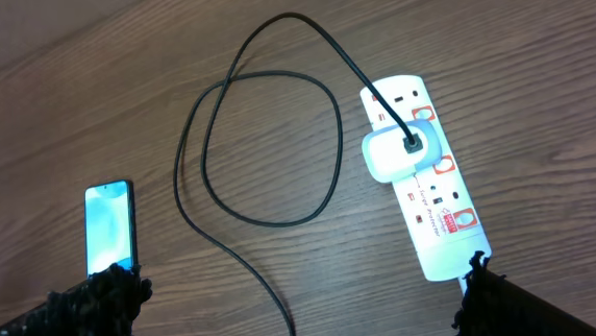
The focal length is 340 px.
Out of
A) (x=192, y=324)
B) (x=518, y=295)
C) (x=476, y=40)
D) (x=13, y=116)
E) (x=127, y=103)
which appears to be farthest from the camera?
(x=13, y=116)

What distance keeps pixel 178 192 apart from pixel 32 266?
259 mm

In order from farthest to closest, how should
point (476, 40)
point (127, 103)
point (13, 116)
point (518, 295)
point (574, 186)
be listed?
1. point (13, 116)
2. point (127, 103)
3. point (476, 40)
4. point (574, 186)
5. point (518, 295)

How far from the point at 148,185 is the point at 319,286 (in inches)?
10.16

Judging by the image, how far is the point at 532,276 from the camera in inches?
12.31

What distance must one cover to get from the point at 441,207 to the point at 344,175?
0.348 ft

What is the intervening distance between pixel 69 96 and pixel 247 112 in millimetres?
300

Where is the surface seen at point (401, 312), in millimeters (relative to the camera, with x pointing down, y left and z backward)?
(146, -105, -342)

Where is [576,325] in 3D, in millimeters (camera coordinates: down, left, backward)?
(30, -53, -63)

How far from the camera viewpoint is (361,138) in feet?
1.234

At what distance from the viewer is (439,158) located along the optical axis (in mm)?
305

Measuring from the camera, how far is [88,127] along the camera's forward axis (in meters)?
0.494

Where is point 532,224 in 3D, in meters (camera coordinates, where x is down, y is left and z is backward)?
(0.054, -0.225, -0.318)

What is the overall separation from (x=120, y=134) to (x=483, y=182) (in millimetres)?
461

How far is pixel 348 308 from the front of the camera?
35.8cm

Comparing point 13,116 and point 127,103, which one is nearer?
point 127,103

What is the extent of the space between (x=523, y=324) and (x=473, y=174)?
29.8 cm

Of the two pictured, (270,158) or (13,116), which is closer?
(270,158)

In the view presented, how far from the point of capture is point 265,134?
0.411 meters

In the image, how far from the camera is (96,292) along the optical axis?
0.250ft

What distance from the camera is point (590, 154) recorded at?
1.021 ft

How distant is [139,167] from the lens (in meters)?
0.458

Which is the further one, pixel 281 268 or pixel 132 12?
pixel 132 12
